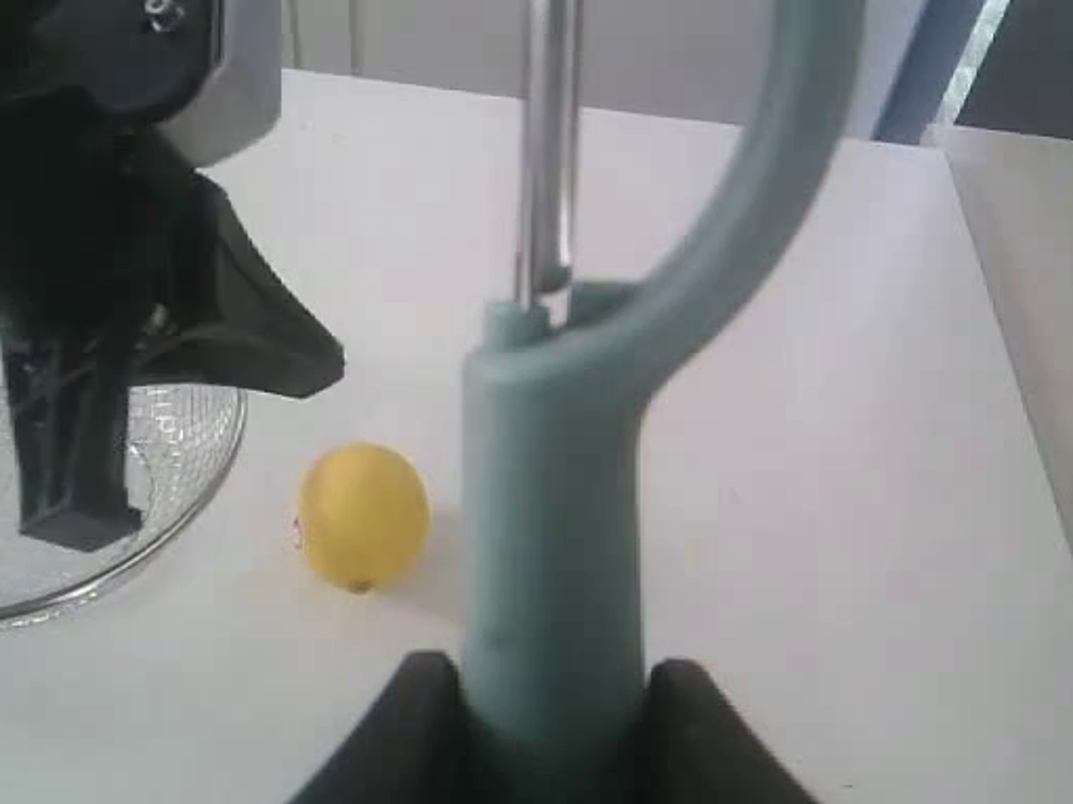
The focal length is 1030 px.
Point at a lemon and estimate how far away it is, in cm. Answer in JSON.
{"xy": [362, 498], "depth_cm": 42.9}
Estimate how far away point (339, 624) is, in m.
0.45
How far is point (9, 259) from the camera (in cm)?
26.8
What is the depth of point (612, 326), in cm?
9.6
